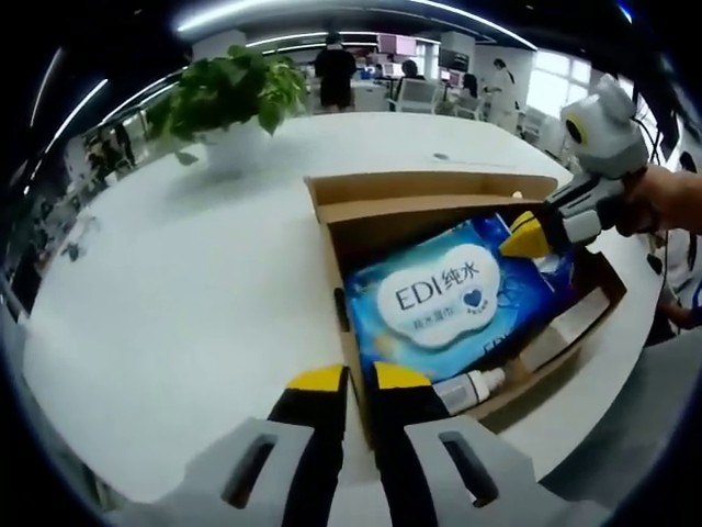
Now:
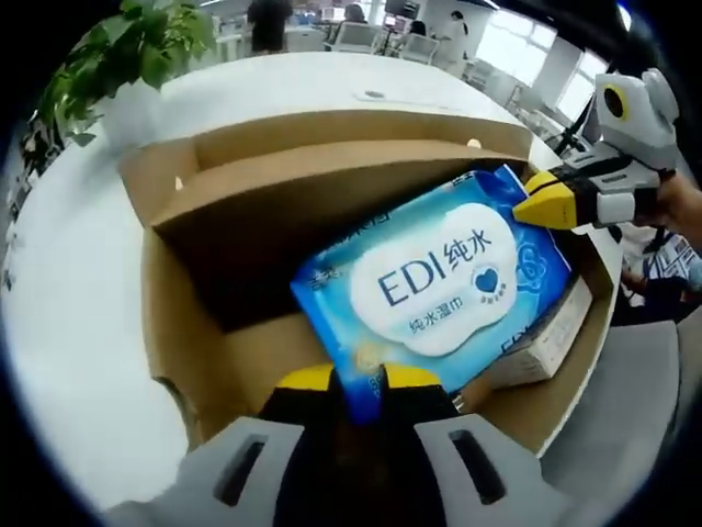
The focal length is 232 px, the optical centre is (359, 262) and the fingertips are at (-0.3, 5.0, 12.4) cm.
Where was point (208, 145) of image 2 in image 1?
[324, 188]
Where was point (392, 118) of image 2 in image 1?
[455, 177]
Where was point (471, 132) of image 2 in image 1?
[513, 186]
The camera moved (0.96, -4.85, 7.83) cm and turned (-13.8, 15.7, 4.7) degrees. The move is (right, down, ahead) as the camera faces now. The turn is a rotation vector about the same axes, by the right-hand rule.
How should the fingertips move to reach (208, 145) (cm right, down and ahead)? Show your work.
Same point in image 1: (324, 188)
Lens distortion: too large to triangulate
Depth ≈ 17.0 cm
Right of the camera ≈ -14.7 cm
Down from the camera ≈ -11.4 cm
From the fingertips = (right, down, depth) - fingertips = (-14.7, -11.4, 17.0) - (-0.3, 5.0, 12.4) = (-14.4, -16.4, 4.6) cm
If I closed now, would that point be between the fingertips? no
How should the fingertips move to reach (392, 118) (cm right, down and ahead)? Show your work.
Same point in image 1: (455, 177)
Lens distortion: too large to triangulate
Depth ≈ 24.4 cm
Right of the camera ≈ 4.0 cm
Down from the camera ≈ -17.7 cm
From the fingertips = (right, down, depth) - fingertips = (4.0, -17.7, 24.4) - (-0.3, 5.0, 12.4) = (4.3, -22.7, 12.0) cm
If I closed now, would that point be between the fingertips? no
